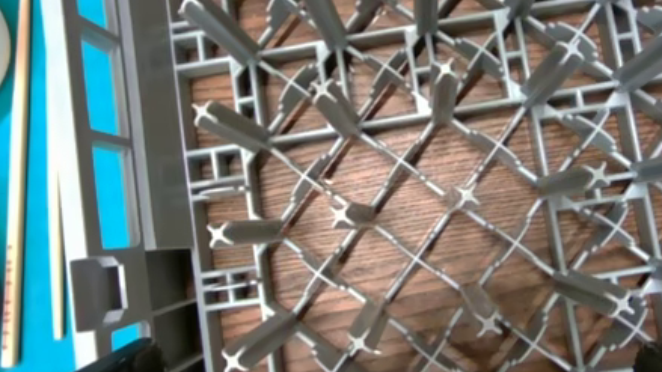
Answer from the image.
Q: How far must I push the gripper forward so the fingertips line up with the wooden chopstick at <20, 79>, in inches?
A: Looks like 9.1 in.
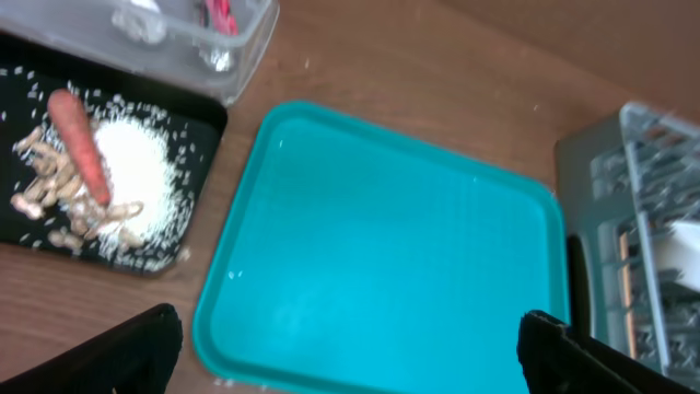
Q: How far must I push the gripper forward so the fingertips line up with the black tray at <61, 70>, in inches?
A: Looks like 12.0 in.
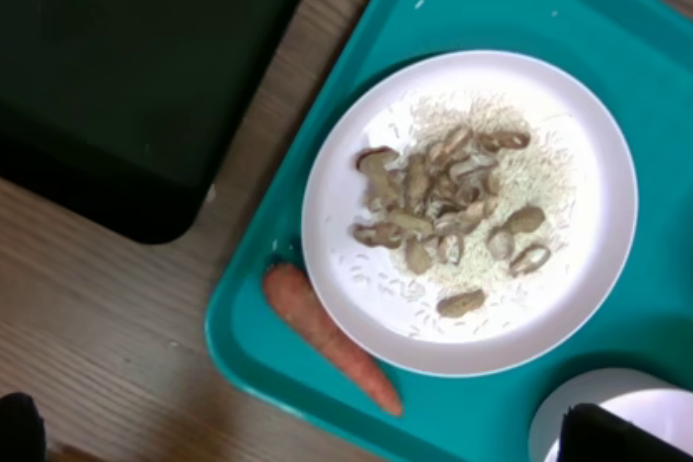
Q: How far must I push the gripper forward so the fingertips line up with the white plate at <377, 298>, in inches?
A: Looks like 8.1 in.
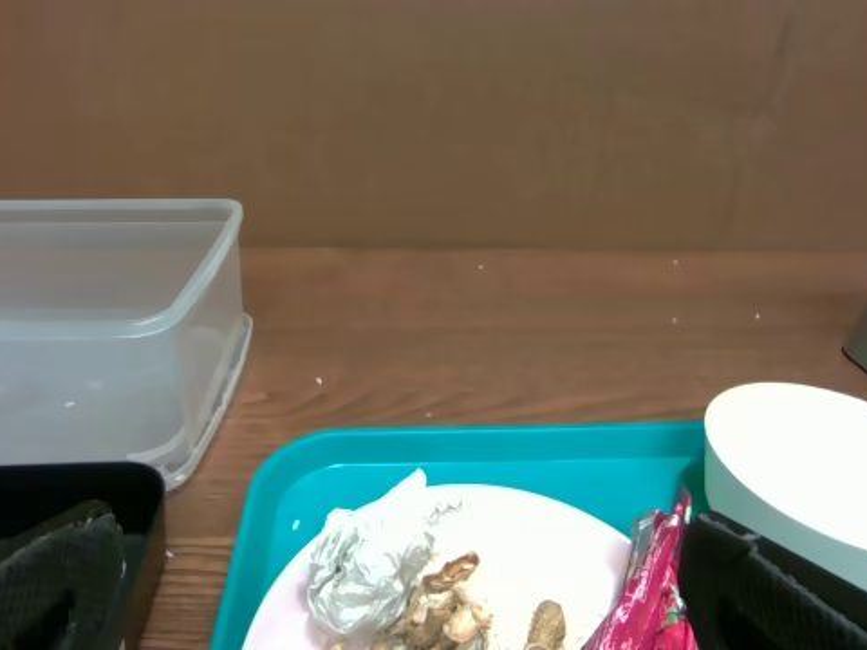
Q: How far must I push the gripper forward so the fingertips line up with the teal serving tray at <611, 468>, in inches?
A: Looks like 7.7 in.
